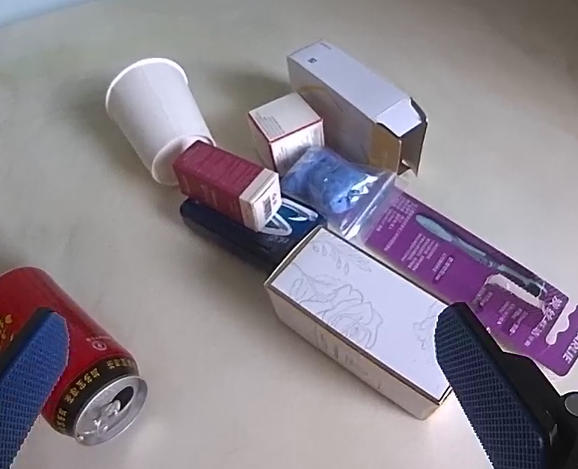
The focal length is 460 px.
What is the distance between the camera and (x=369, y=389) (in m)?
0.255

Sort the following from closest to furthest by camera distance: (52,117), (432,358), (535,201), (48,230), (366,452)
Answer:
(432,358) → (366,452) → (535,201) → (48,230) → (52,117)

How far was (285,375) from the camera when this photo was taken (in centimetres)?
26.5

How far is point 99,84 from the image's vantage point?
44.2cm

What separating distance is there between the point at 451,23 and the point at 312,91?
0.720 feet

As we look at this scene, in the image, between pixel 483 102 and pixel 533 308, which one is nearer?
pixel 533 308

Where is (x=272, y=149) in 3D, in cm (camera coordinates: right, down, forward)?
(-1.1, -5.8, 31.7)

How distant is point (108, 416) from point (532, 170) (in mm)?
336

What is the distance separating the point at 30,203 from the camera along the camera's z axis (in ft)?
1.188

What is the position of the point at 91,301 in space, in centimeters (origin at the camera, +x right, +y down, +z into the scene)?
(-13.8, 5.0, 30.4)

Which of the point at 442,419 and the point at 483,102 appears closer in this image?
the point at 442,419

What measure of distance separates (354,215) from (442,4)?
0.319 meters

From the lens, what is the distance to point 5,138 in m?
0.419

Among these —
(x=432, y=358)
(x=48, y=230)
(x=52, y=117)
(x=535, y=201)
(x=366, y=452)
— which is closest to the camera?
(x=432, y=358)

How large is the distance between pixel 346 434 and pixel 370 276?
91 millimetres

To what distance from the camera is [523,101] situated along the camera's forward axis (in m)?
0.360

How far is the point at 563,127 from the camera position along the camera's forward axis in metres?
0.339

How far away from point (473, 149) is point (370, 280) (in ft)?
0.550

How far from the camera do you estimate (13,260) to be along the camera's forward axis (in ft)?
1.086

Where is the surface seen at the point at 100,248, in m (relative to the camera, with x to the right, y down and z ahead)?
(-0.141, 0.013, 0.329)

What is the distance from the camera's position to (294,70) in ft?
1.101

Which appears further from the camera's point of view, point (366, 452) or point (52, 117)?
point (52, 117)

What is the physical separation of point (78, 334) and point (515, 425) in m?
0.215
